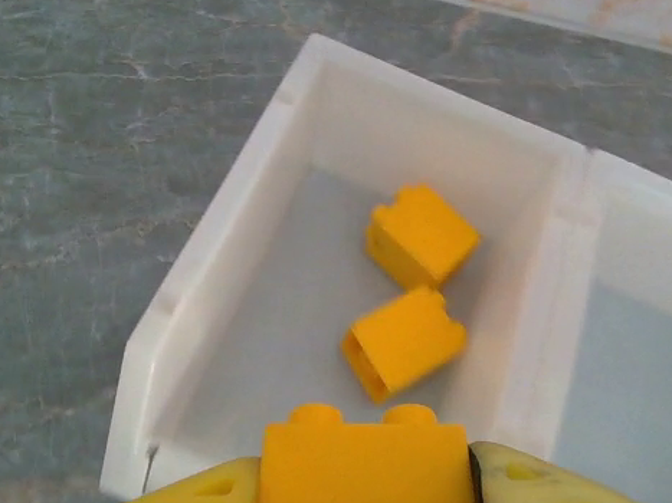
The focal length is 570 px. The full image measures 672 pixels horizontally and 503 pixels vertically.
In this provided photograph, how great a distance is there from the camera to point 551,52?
0.354 meters

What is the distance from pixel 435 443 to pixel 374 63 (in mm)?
177

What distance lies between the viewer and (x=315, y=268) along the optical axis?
26.8 centimetres

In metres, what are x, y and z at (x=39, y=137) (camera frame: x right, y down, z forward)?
(-0.143, -0.055, 0.282)

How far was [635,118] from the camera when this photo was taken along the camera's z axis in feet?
1.116

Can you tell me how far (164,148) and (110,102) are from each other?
3.9 centimetres

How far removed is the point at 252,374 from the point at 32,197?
0.433 ft

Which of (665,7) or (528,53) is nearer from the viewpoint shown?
(528,53)

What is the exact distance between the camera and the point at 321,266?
26.9cm

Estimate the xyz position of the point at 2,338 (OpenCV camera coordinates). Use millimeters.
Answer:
(-138, 36, 240)

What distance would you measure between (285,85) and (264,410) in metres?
0.132

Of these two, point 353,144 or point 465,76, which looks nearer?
point 353,144

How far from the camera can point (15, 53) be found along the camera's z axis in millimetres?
300

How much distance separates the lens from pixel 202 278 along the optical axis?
18.5cm

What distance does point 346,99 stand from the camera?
9.40 inches

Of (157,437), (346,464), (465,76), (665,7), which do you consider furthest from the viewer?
(665,7)

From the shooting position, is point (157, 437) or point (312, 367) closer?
point (157, 437)

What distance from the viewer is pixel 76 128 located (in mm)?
286

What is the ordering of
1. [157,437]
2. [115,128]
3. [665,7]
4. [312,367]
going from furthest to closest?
[665,7] > [115,128] > [312,367] > [157,437]

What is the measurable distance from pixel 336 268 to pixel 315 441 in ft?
0.615

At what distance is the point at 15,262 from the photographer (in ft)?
0.833

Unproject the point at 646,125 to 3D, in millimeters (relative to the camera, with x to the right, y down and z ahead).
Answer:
(191, -78, 339)
